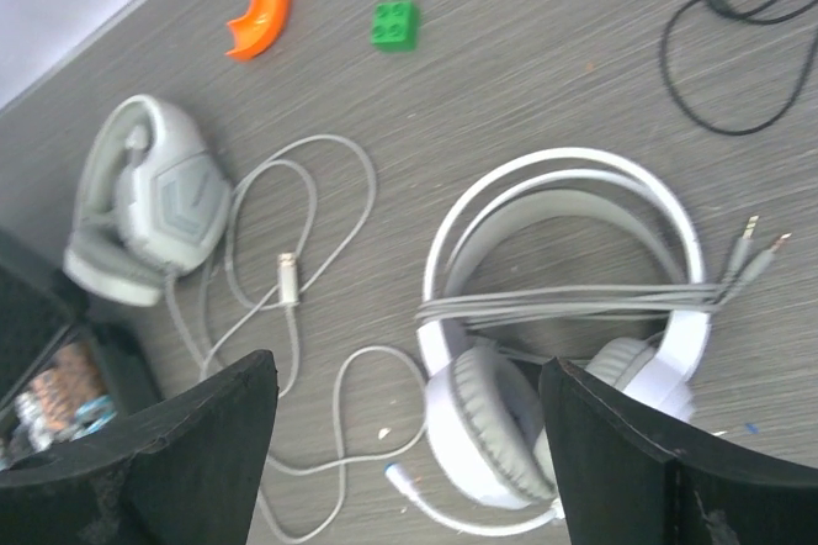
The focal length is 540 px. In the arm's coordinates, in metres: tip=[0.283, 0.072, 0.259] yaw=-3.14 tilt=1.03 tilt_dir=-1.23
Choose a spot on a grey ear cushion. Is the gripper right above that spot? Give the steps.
Grey ear cushion: at (502, 413)
Going straight down, the gripper lands at: (583, 350)
Gap right in the picture ≈ -0.027 m
Gap up in the picture ≈ -0.034 m
Picture right, in the arm's axes = (cos(yaw), sin(yaw)) = (cos(-3.14), sin(-3.14)) = (-1.000, -0.002)
Picture up, in the arm's axes = (-sin(yaw), cos(yaw)) = (0.002, -1.000)
Move = gap right × picture right + gap up × picture up = -0.027 × (-1.000, -0.002) + (-0.034) × (0.002, -1.000) = (0.027, 0.034) m
New position = tip + move = (0.283, 0.072) + (0.027, 0.034) = (0.310, 0.106) m
Distance to move = √(0.027² + 0.034²) = 0.043 m
Lined up (within 0.02 m)? 0.043 ≥ 0.02, so no
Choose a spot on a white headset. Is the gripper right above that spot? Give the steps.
White headset: at (153, 194)
Going straight down, the gripper lands at: (583, 350)
Gap right in the picture ≈ -0.331 m
Gap up in the picture ≈ 0.129 m
Picture right, in the arm's axes = (cos(yaw), sin(yaw)) = (cos(-3.14), sin(-3.14)) = (-1.000, -0.002)
Picture up, in the arm's axes = (-sin(yaw), cos(yaw)) = (0.002, -1.000)
Move = gap right × picture right + gap up × picture up = -0.331 × (-1.000, -0.002) + 0.129 × (0.002, -1.000) = (0.331, -0.128) m
New position = tip + move = (0.283, 0.072) + (0.331, -0.128) = (0.614, -0.056) m
Distance to move = √(0.331² + (-0.128)²) = 0.355 m
Lined up (within 0.02 m)? 0.355 ≥ 0.02, so no
